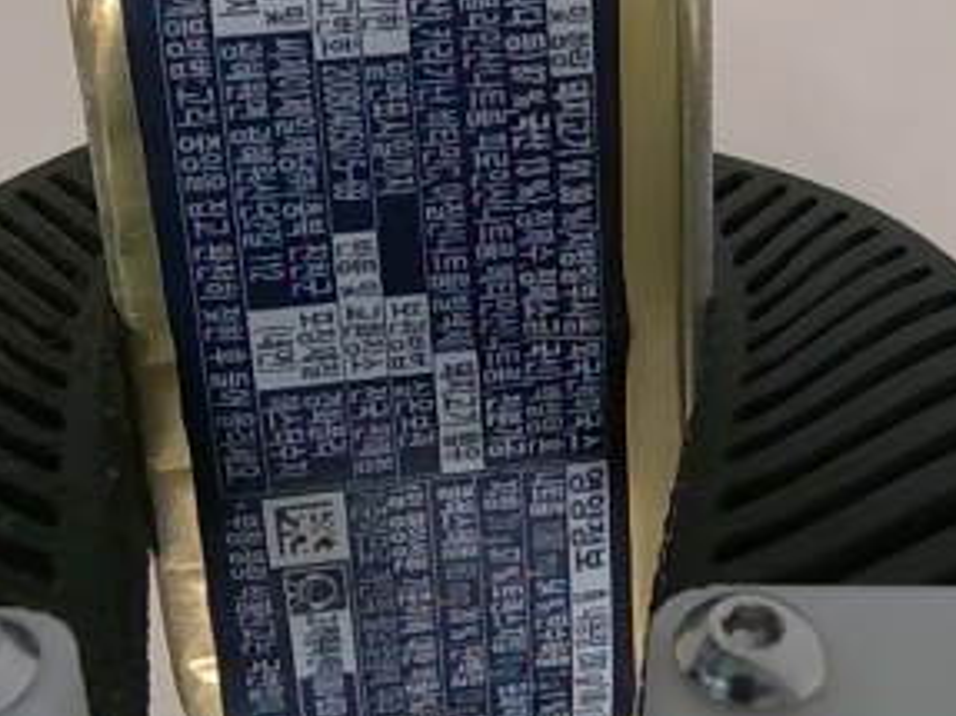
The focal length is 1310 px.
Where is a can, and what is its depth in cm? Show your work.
Position in the image: (398, 48)
Opposite edges: (119, 309), (708, 245)
Span in the image = √((708 - 119)² + (309 - 245)²) = 592 px
Physical span ≈ 4.5 cm
Distance = focal length × physical span / span in the image = 1310 × 4.5 / 592 = 10.0 cm
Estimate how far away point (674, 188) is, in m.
0.099
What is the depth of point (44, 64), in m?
0.284
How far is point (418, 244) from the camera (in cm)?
9.8
